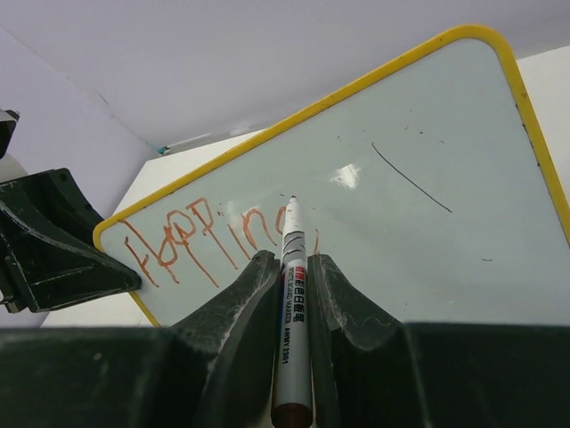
Which is at a greater distance from the camera, the spot at pixel (13, 31) or the spot at pixel (232, 243)?
=> The spot at pixel (13, 31).
In three-dimensional space, how far apart are the spot at pixel (13, 31) and the spot at pixel (362, 86)?
=> 0.901 m.
Give the depth of the spot at pixel (443, 316) relative to the camera.
=> 0.231 m.
